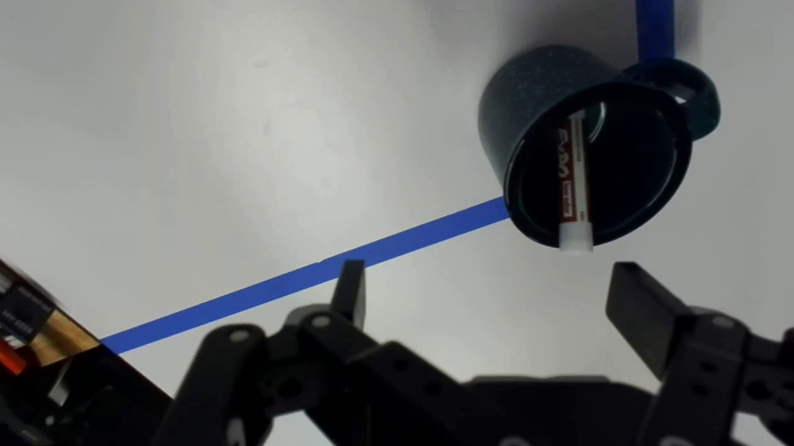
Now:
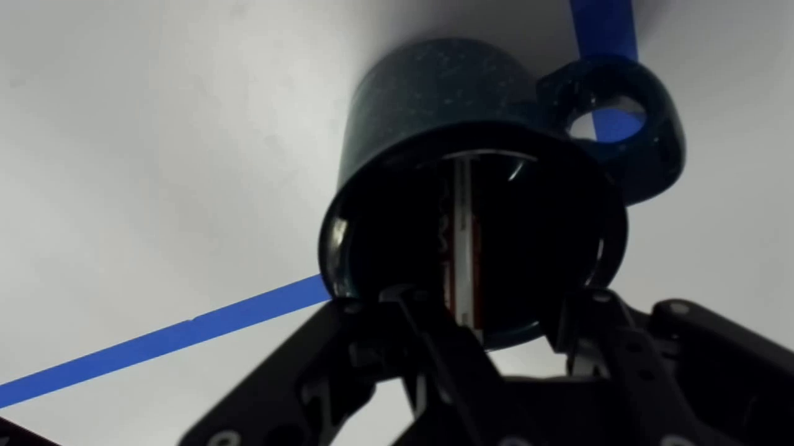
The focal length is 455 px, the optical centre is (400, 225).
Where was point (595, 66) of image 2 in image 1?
[654, 63]
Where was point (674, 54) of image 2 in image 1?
[695, 61]
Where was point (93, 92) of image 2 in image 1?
[309, 73]
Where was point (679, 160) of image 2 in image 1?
[717, 116]
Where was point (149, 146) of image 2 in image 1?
[334, 114]
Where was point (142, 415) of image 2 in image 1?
hidden
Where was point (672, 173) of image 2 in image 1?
[713, 122]
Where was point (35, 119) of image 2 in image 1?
[260, 92]
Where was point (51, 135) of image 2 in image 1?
[267, 104]
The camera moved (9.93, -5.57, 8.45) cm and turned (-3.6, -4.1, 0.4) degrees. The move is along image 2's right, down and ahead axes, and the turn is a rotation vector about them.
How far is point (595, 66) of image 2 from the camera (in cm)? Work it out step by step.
Same point in image 1: (654, 63)
Lens distortion: small
Corrected for the turn = (654, 63) rotated by (3.6, 4.1, -0.4) degrees = (705, 20)
Shift in x = 705 - 595 = 110 px
Pixels from centre = 705 - 400 = 305 px
Depth = (focal length * move right - pixels from centre * move ahead) / shift = (455 * 9.93 - 305 * 8.45) / 110 = (4518.15 - 2577.25) / 110 = 1940.9 / 110 = 17.6 cm
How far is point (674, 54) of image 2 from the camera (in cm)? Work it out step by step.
Same point in image 1: (695, 61)
Lens distortion: small
Corrected for the turn = (695, 61) rotated by (3.6, 4.1, -0.4) degrees = (751, 16)
Shift in x = 751 - 674 = 77 px
Pixels from centre = 751 - 400 = 351 px
Depth = (focal length * move right - pixels from centre * move ahead) / shift = (455 * 9.93 - 351 * 8.45) / 77 = (4518.15 - 2965.95) / 77 = 1552.2 / 77 = 20.2 cm
